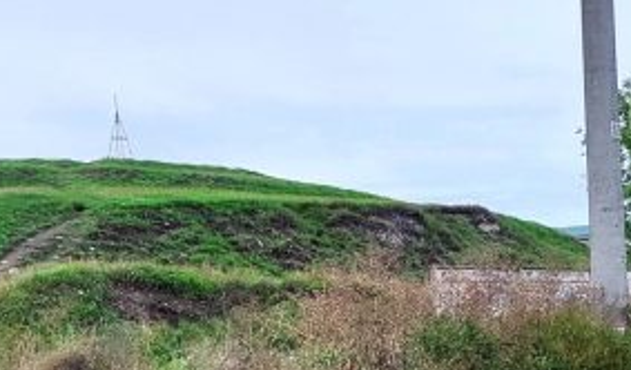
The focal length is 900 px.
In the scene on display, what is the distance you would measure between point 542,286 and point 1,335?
41.1ft

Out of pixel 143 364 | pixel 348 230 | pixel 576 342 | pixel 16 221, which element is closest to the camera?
pixel 576 342

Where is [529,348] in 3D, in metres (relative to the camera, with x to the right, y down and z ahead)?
(2.24, 1.71, 9.22)

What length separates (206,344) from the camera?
1011 centimetres

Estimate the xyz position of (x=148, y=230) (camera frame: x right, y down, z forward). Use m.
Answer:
(-6.58, 1.87, 36.02)

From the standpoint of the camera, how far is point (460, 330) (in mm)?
8615

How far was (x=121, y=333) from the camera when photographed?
1364 centimetres

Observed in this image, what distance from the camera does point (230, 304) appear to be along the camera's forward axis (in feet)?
80.7

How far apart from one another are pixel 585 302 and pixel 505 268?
1.06 meters

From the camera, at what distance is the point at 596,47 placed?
11.7 m

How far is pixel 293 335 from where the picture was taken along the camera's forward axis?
828 centimetres

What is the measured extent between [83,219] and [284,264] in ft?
27.5

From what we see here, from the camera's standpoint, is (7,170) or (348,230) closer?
(348,230)

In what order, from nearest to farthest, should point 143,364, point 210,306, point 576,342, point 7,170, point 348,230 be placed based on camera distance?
point 576,342, point 143,364, point 210,306, point 348,230, point 7,170

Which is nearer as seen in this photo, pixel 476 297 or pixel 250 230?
pixel 476 297

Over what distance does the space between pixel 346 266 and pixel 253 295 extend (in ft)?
52.7

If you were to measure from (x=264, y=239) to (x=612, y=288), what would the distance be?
2928 cm

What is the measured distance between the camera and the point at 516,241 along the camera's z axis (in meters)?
57.4

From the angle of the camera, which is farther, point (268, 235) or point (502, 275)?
point (268, 235)

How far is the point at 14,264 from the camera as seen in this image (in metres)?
29.2

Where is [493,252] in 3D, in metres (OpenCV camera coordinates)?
(2.23, 0.86, 11.20)

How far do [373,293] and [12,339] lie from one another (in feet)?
34.5

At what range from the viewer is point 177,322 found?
23842 millimetres
